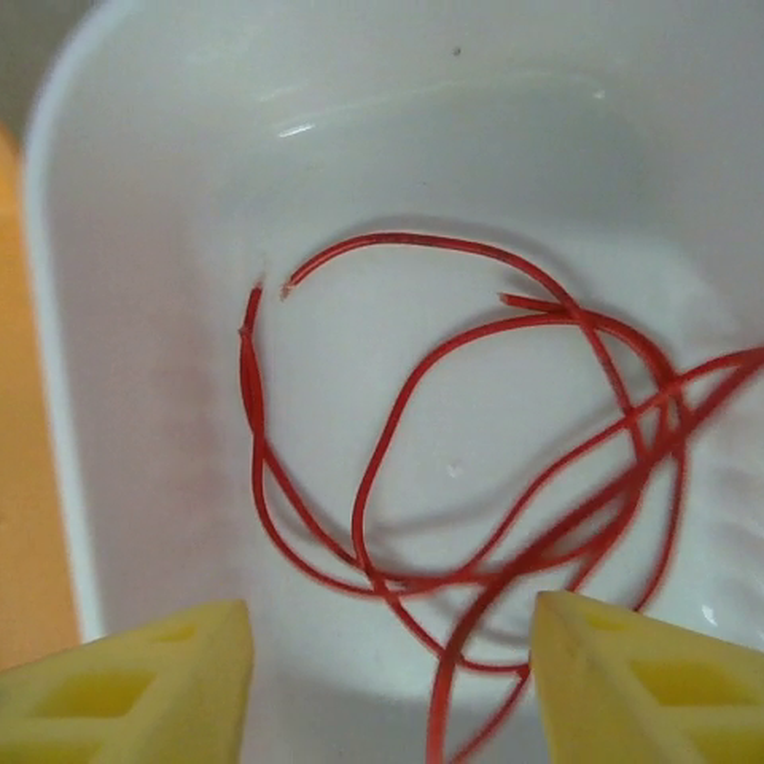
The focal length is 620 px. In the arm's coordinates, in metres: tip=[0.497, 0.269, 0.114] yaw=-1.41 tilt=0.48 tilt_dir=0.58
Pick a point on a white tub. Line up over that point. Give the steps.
White tub: at (656, 147)
Spot straight below the gripper: (455, 504)
Gap right in the image ≈ 0.057 m
Gap up in the image ≈ 0.097 m
Image right, in the arm's axes = (cos(yaw), sin(yaw)) = (cos(-1.41), sin(-1.41)) = (0.160, -0.987)
Image up, in the arm's axes = (-sin(yaw), cos(yaw)) = (0.987, 0.160)
Move = gap right × image right + gap up × image up = 0.057 × (0.160, -0.987) + 0.097 × (0.987, 0.160) = (0.105, -0.041) m
Target = tip + move = (0.497, 0.269) + (0.105, -0.041) = (0.602, 0.228) m
Length of the move = √(0.105² + (-0.041)²) = 0.113 m
Lined up before moving (within 0.02 m)? 0.113 ≥ 0.02, so no
